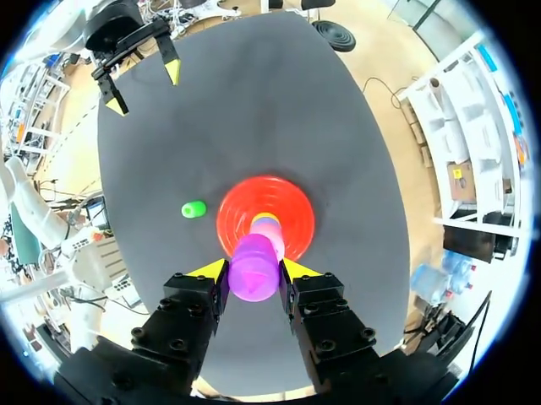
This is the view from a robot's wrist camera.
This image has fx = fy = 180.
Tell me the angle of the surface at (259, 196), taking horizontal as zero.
3 degrees

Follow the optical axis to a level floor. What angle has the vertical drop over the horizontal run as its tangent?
88 degrees

